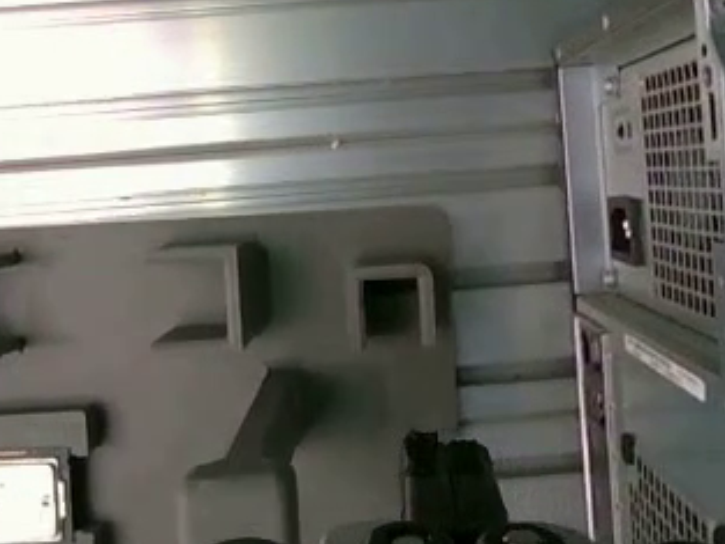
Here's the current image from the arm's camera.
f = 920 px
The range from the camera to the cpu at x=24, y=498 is 36.7 cm.
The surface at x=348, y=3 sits 36.5 cm from the camera.
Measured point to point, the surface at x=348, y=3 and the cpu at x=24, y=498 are 23.1 cm apart.
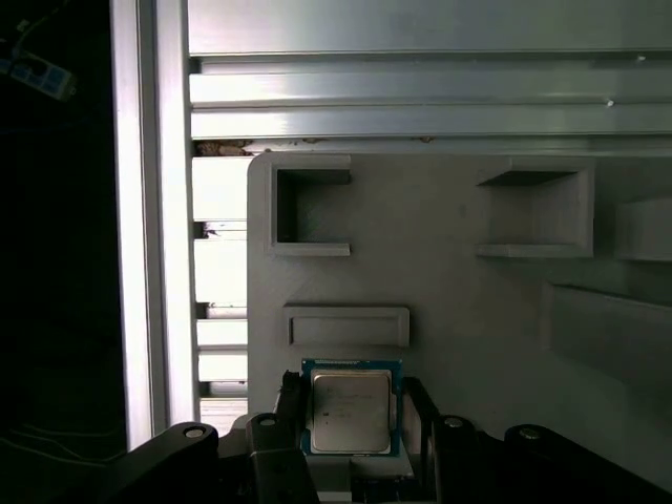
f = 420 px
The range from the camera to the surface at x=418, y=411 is 12.7 cm.
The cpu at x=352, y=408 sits 15.5 cm from the camera.
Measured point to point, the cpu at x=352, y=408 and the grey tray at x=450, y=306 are 7.4 cm apart.
